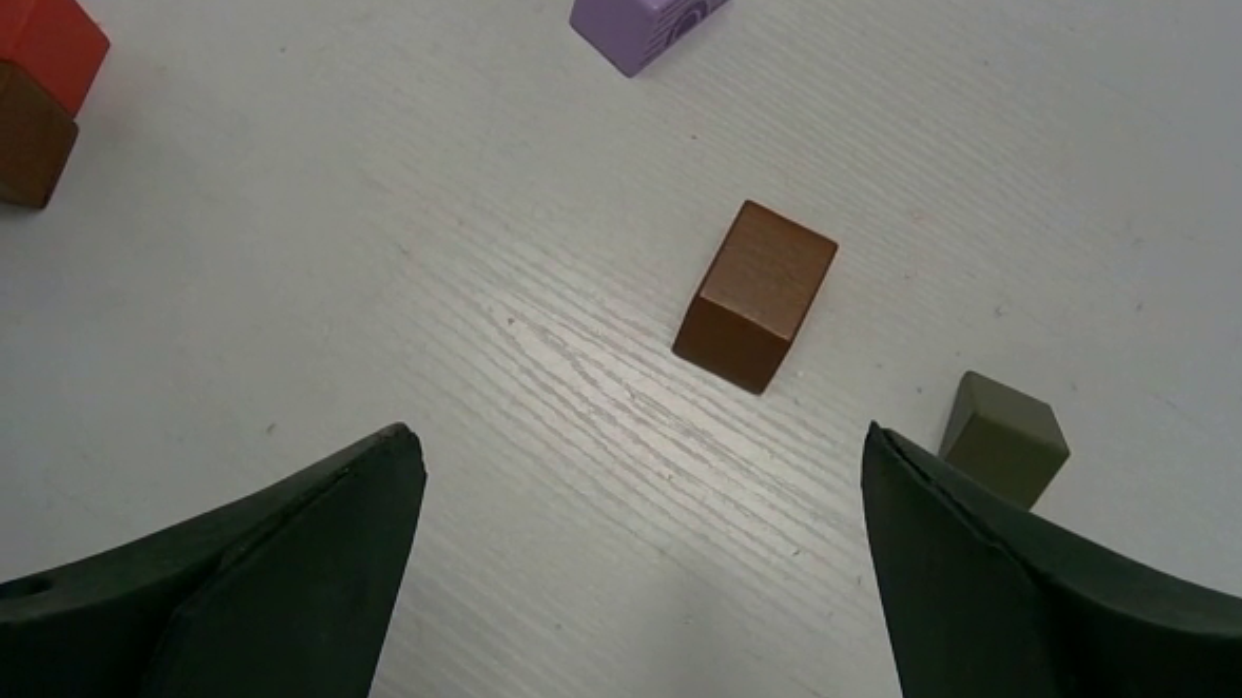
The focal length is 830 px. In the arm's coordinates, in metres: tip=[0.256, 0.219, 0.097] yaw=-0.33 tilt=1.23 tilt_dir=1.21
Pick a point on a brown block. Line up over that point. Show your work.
Brown block: pixel (766, 275)
Going straight down, the gripper lands at: (625, 517)
Error right in the image ≈ 0.036 m
Error up in the image ≈ 0.063 m
Image right, in the arm's axes = (cos(yaw), sin(yaw)) = (cos(-0.33), sin(-0.33)) = (0.946, -0.324)
Image up, in the arm's axes = (-sin(yaw), cos(yaw)) = (0.324, 0.946)
Move = error right × image right + error up × image up = 0.036 × (0.946, -0.324) + 0.063 × (0.324, 0.946) = (0.054, 0.048) m
Target = tip + move = (0.256, 0.219) + (0.054, 0.048) = (0.310, 0.267) m
Length of the move = √(0.054² + 0.048²) = 0.072 m
Lined up before the move (within 0.02 m)? 0.072 ≥ 0.02, so no
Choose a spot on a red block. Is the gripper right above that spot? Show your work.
Red block: pixel (53, 43)
Going straight down, the gripper lands at: (625, 517)
Error right in the image ≈ -0.167 m
Error up in the image ≈ 0.127 m
Image right, in the arm's axes = (cos(yaw), sin(yaw)) = (cos(-0.33), sin(-0.33)) = (0.946, -0.324)
Image up, in the arm's axes = (-sin(yaw), cos(yaw)) = (0.324, 0.946)
Move = error right × image right + error up × image up = -0.167 × (0.946, -0.324) + 0.127 × (0.324, 0.946) = (-0.117, 0.174) m
Target = tip + move = (0.256, 0.219) + (-0.117, 0.174) = (0.139, 0.393) m
Length of the move = √((-0.117)² + 0.174²) = 0.210 m
Lined up (within 0.02 m)? 0.210 ≥ 0.02, so no
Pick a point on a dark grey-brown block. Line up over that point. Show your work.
Dark grey-brown block: pixel (1004, 439)
Going straight down, the gripper lands at: (625, 517)
Error right in the image ≈ 0.103 m
Error up in the image ≈ 0.020 m
Image right, in the arm's axes = (cos(yaw), sin(yaw)) = (cos(-0.33), sin(-0.33)) = (0.946, -0.324)
Image up, in the arm's axes = (-sin(yaw), cos(yaw)) = (0.324, 0.946)
Move = error right × image right + error up × image up = 0.103 × (0.946, -0.324) + 0.020 × (0.324, 0.946) = (0.104, -0.014) m
Target = tip + move = (0.256, 0.219) + (0.104, -0.014) = (0.360, 0.205) m
Length of the move = √(0.104² + (-0.014)²) = 0.105 m
Lined up before the move (within 0.02 m)? 0.105 ≥ 0.02, so no
